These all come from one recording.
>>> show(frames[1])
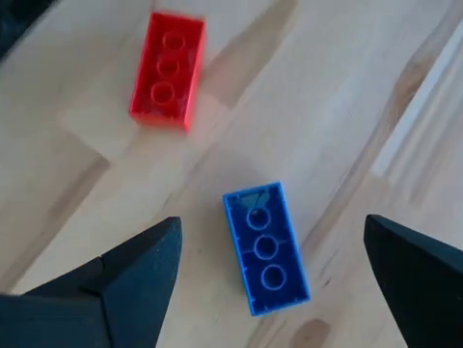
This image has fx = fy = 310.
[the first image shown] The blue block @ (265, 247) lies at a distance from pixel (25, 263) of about 0.135m.
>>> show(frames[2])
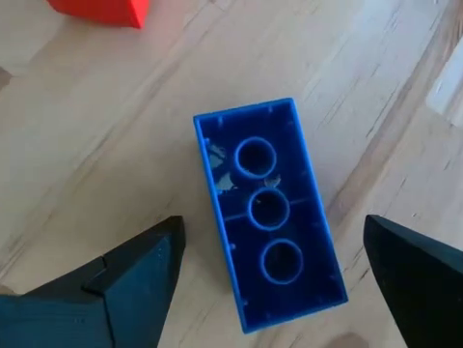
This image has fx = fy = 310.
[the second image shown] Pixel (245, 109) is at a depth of 0.090m.
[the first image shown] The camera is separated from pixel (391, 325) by 0.181m.
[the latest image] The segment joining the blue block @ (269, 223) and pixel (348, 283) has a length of 0.043m.
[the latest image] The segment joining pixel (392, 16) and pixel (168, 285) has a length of 0.134m.
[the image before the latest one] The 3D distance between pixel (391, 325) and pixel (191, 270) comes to 0.124m.
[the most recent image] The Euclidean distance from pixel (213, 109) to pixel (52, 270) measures 0.075m.
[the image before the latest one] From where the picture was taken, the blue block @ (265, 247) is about 0.166m away.
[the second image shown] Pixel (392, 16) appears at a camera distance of 0.126m.
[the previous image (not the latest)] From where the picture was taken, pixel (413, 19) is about 0.213m away.
